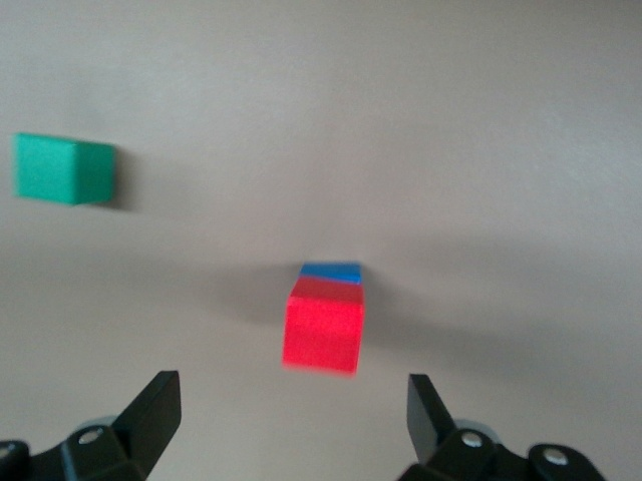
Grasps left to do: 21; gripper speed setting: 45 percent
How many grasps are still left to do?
There are 21 grasps left to do.
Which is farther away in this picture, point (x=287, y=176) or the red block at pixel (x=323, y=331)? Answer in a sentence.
When point (x=287, y=176) and the red block at pixel (x=323, y=331) are compared by camera distance, the farther is point (x=287, y=176).
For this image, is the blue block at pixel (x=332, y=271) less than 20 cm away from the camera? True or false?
False
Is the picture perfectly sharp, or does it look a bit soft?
It looks a bit soft, with slightly blurry edges on the objects.
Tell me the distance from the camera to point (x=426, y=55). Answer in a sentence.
In this image, the depth of point (x=426, y=55) is roughly 30.5 cm.
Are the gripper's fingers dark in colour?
Yes, the gripper's fingers are black.
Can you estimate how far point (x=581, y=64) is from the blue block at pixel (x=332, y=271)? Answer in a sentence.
In the real scene, the blue block at pixel (x=332, y=271) and point (x=581, y=64) are separated by 25.3 cm, point to point.
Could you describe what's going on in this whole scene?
A few colourful blocks sit on a plain, greyish surface, with a green one off to the left and a red one near the middle with a bit of blue showing just behind it. Two black gripper fingers reach in from the bottom corners, and soft shadows fall across the surface.
